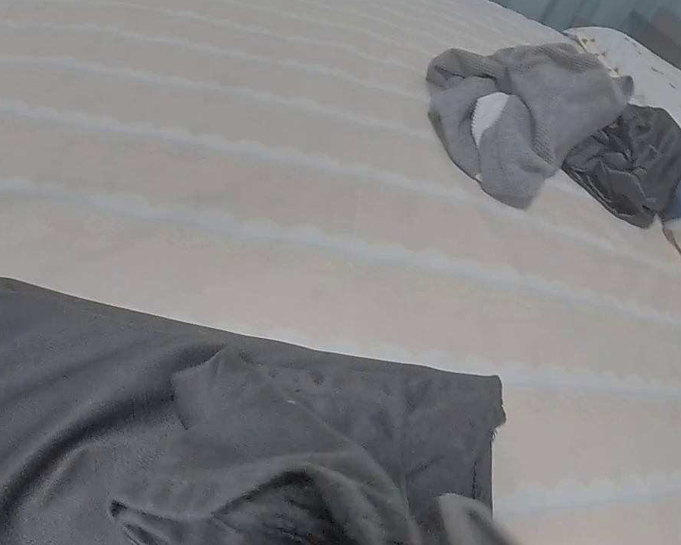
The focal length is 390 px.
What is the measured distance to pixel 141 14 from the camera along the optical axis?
394 mm

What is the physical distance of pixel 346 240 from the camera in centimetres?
25.6

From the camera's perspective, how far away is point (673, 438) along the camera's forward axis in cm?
22.0

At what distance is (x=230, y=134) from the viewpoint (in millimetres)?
293

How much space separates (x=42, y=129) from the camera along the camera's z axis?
0.256 metres

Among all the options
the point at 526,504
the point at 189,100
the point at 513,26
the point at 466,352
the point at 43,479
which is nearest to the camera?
the point at 43,479

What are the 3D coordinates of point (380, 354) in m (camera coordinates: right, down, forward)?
(0.022, 0.045, 0.212)

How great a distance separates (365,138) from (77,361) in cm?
26.7

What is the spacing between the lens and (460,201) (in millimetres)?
311

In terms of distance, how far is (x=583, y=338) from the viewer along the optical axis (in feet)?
0.840

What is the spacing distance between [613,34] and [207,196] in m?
1.185

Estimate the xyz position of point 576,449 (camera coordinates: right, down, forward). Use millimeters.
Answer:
(144, 109, 202)

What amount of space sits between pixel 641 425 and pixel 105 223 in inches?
15.03

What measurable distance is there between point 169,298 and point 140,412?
2.67 inches

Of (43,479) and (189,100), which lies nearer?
(43,479)

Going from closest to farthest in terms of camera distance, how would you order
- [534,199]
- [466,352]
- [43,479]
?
1. [43,479]
2. [466,352]
3. [534,199]

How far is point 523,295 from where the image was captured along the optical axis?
26.6cm

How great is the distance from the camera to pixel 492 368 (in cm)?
22.3

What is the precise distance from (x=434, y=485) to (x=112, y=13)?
55.4 cm

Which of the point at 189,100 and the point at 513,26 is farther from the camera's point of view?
the point at 513,26

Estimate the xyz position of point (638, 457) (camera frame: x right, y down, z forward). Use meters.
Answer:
(0.202, 0.126, 0.205)

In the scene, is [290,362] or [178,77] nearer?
[290,362]

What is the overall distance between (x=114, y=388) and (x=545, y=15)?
1.673 metres
